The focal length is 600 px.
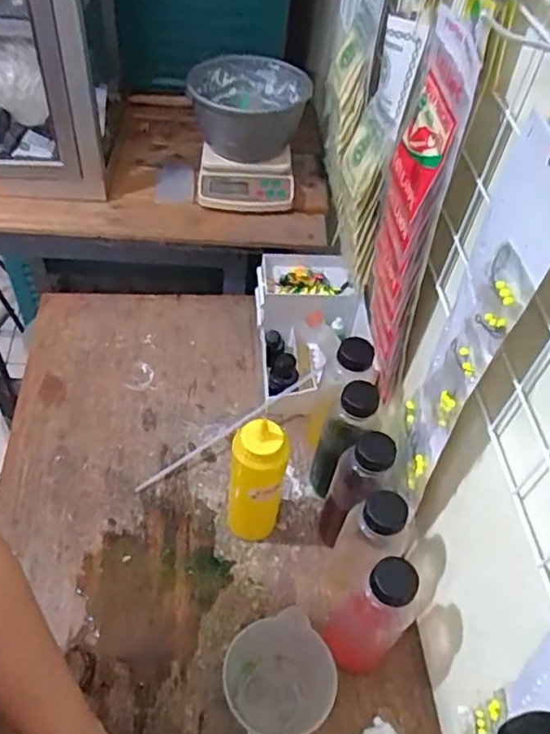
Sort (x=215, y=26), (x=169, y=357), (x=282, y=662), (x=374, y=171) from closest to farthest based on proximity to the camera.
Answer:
(x=282, y=662)
(x=374, y=171)
(x=169, y=357)
(x=215, y=26)

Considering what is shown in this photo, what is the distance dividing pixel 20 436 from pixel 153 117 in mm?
706

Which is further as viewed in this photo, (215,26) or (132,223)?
(215,26)

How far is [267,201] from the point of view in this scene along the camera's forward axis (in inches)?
39.54

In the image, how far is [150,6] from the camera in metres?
1.145

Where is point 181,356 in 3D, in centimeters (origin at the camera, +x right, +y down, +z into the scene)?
(-14.3, -1.6, 91.6)

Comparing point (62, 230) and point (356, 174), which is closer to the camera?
point (356, 174)

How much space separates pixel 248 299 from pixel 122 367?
239 mm

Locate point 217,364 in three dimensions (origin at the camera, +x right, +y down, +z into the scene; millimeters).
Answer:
(-88, -3, 911)

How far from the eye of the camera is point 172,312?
978 mm

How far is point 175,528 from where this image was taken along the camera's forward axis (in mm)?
732

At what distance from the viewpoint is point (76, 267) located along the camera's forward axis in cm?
151.1

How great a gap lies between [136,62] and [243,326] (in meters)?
0.629

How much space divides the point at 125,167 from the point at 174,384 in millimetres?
460

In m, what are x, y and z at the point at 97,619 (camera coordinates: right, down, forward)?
(-0.202, 0.286, 0.661)

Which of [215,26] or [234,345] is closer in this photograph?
[234,345]

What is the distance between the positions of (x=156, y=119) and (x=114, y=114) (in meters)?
0.089

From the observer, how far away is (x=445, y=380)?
50.4cm

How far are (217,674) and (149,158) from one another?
2.826 ft

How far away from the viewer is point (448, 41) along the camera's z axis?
0.543 metres

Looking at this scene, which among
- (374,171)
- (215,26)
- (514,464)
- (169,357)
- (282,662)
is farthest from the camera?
(215,26)

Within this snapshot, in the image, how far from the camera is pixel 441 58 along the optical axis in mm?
550

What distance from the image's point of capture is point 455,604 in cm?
58.3
